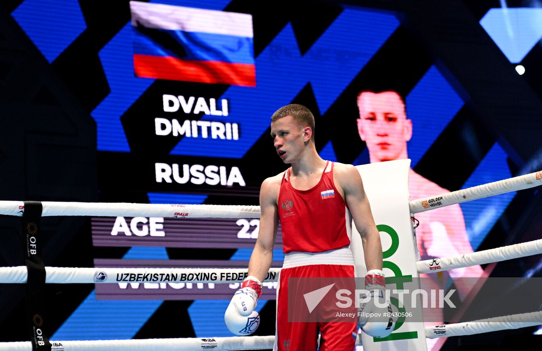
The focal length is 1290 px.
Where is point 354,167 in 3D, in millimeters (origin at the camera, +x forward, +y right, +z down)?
(6286, 404, -41)

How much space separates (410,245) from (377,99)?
19.6 feet

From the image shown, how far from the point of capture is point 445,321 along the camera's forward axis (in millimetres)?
12771

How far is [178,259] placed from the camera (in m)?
10.8

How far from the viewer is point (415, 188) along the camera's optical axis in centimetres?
1281

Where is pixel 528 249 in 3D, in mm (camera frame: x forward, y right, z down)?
(6668, 1327, 381)

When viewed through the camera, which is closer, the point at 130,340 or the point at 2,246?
the point at 130,340

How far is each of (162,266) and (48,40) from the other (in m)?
2.12

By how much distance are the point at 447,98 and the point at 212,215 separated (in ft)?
23.7

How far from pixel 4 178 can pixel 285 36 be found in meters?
3.62

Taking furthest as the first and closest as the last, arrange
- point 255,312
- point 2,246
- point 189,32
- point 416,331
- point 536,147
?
point 536,147 > point 189,32 > point 2,246 > point 416,331 > point 255,312

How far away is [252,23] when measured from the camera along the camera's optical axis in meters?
12.3

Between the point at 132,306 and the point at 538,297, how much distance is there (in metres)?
4.79

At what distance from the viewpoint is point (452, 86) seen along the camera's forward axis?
13.7m

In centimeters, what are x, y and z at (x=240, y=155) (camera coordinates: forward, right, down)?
(1163, -27, -18)

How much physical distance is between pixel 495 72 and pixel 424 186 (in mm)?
1852

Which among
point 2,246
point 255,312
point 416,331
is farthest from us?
point 2,246

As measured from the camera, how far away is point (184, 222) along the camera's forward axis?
10928 millimetres

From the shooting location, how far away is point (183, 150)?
11.2 metres

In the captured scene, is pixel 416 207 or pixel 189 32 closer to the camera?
pixel 416 207

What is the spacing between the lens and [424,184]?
510 inches

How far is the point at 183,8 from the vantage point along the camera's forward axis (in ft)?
38.8

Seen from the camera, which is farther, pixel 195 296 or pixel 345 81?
pixel 345 81
